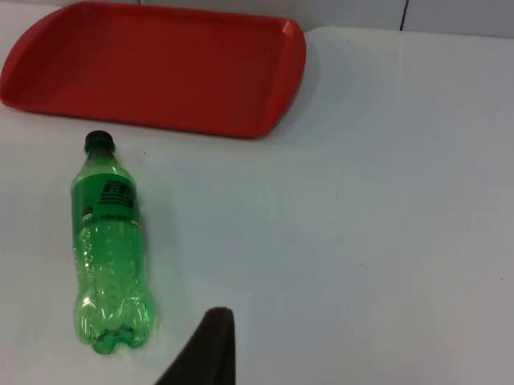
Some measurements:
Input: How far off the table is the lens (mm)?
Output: 394
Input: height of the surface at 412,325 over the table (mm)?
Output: 0
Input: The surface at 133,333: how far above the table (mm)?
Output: 25
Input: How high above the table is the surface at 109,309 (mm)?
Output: 45
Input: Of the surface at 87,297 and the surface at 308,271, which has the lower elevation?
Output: surface at 308,271
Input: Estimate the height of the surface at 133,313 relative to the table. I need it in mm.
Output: 40
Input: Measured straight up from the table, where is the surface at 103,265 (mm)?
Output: 51
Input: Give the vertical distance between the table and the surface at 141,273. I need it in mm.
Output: 32
